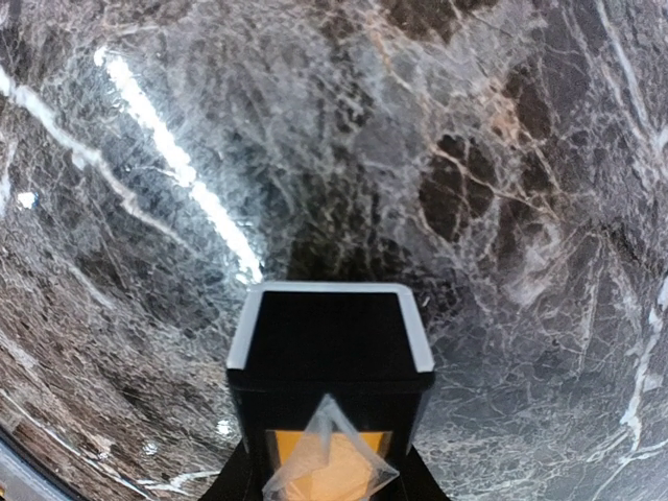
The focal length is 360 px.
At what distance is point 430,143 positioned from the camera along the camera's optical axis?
0.059 m

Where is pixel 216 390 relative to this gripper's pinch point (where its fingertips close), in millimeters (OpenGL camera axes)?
(-31, 12, -1)

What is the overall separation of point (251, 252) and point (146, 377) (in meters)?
0.061

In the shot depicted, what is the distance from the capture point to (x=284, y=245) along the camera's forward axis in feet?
0.234

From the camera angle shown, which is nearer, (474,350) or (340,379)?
(340,379)

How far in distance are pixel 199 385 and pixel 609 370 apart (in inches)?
4.75

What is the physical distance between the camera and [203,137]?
2.47 inches

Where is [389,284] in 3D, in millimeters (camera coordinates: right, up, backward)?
(12, -6, -66)

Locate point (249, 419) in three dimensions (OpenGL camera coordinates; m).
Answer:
(-0.012, -0.027, -0.052)

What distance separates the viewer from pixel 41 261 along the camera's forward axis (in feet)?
0.270

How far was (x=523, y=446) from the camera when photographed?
0.313ft

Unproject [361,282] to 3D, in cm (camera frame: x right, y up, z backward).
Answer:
(0.8, -0.6, -7.3)

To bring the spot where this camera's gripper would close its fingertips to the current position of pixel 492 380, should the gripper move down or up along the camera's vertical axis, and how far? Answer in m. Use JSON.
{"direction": "up", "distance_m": 0.018}

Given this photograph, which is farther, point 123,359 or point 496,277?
point 123,359

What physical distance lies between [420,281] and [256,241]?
0.113ft

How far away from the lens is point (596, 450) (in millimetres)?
97

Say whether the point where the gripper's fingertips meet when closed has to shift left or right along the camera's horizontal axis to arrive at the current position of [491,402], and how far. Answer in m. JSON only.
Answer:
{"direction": "right", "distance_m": 0.046}

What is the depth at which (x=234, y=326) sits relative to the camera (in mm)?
82

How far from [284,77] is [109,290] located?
0.228 feet

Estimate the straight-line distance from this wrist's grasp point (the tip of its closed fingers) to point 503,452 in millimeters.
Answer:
62

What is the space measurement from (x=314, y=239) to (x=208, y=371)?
51 mm

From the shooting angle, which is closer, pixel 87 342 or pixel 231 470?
pixel 231 470

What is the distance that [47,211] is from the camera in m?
0.074

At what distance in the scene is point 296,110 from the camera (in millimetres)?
59
